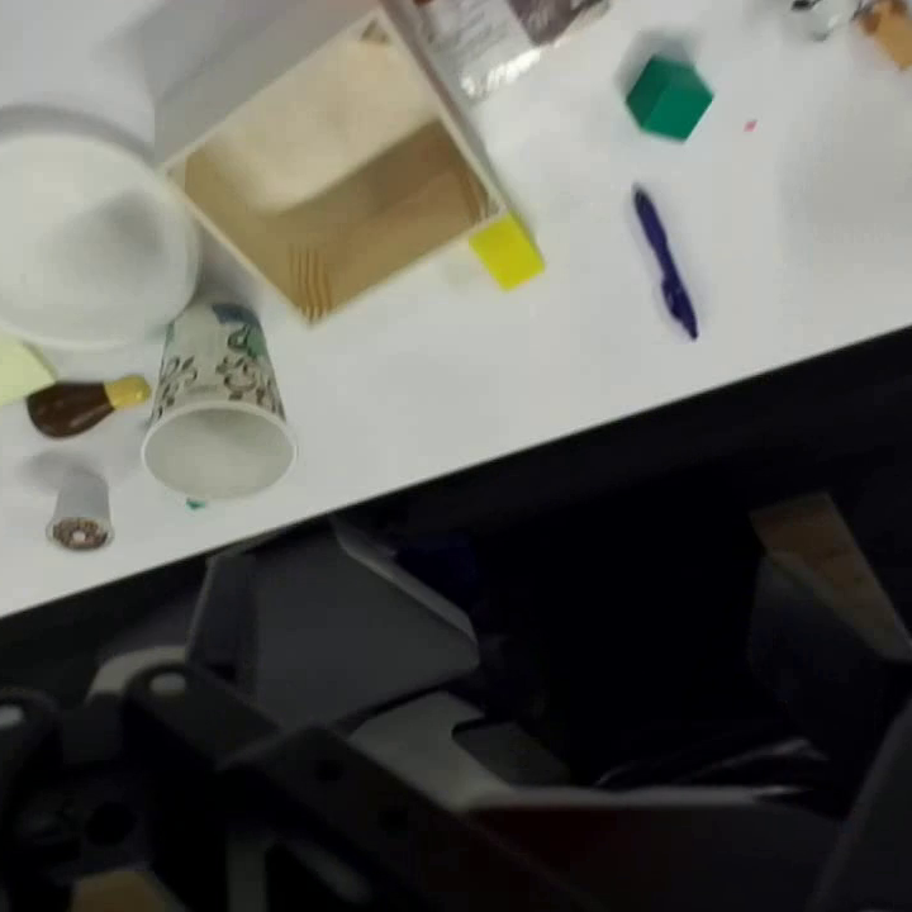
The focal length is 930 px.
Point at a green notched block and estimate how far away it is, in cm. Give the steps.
Pixel: (666, 99)
Endpoints: (648, 131), (690, 66)
Size in pixels = √((690 - 648)² + (131 - 66)²) = 77 px
Physical size ≈ 3.9 cm
Depth = focal length · physical size / size in pixels = 930 · 3.9 / 77 = 47.1 cm
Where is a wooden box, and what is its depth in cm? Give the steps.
Pixel: (318, 147)
Endpoints: (203, 221), (443, 85)
Size in pixels = √((443 - 203)² + (221 - 85)²) = 276 px
Physical size ≈ 13.9 cm
Depth = focal length · physical size / size in pixels = 930 · 13.9 / 276 = 46.8 cm
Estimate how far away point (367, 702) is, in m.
1.38
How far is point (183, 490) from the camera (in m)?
0.55
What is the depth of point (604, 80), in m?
0.50
